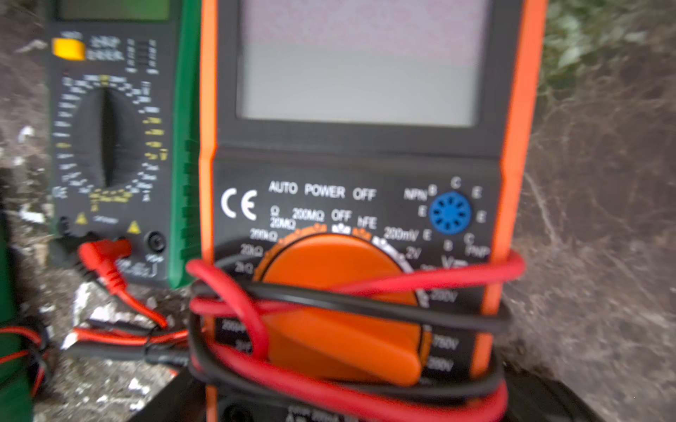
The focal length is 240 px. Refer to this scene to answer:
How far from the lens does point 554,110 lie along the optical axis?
106 mm

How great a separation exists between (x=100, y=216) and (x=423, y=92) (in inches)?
6.05

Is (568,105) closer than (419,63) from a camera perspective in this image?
No

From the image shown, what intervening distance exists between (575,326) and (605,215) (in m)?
0.050

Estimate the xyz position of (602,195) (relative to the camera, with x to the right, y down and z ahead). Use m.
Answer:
(0.119, -0.007, 0.106)

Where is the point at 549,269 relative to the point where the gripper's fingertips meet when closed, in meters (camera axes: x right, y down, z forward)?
(0.100, -0.025, 0.016)

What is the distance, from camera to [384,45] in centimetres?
5.6

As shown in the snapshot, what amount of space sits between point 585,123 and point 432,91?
0.332 ft

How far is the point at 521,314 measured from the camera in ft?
0.376

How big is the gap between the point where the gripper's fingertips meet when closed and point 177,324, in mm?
113

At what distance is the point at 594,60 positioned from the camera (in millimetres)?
102

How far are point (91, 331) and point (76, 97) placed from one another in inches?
4.51

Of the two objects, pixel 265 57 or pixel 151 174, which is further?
pixel 151 174

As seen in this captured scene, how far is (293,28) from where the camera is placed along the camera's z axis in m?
0.059

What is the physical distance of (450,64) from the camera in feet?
0.177

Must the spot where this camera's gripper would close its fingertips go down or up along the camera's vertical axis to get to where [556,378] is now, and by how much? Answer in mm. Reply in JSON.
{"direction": "down", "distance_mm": 25}

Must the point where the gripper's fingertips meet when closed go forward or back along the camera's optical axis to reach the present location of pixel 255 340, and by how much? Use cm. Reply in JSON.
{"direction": "back", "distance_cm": 4.0}

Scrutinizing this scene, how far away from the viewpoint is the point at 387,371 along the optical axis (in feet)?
0.173

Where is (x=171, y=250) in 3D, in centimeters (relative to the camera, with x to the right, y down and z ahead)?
(-7.9, 1.8, 11.4)

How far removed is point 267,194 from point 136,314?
0.159m

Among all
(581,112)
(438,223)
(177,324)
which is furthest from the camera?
(177,324)

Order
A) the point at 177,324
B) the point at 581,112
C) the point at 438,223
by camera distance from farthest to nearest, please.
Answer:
1. the point at 177,324
2. the point at 581,112
3. the point at 438,223

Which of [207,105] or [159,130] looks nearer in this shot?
[207,105]

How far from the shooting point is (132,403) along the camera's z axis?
0.519 feet

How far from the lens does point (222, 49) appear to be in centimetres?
6.2

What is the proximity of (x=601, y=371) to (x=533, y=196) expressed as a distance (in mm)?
84

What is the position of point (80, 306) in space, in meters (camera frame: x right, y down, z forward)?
(-0.171, 0.059, 0.159)
